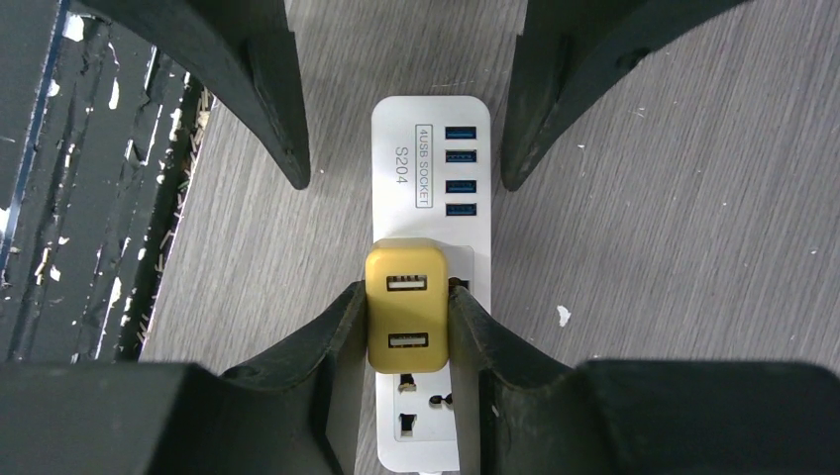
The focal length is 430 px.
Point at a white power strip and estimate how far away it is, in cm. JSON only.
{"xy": [433, 195], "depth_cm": 17.3}
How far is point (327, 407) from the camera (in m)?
0.085
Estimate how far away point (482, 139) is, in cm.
17.3
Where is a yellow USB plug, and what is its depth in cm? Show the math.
Pixel: (406, 284)
Edge pixels: (368, 306), (447, 305)
Size in pixels = sqrt((447 - 368)^2 + (306 - 305)^2) = 79 px
Actual size ≈ 2.4 cm
Distance from the camera = focal length * actual size / size in pixels = 430 * 2.4 / 79 = 13.1 cm
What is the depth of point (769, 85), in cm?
20.7
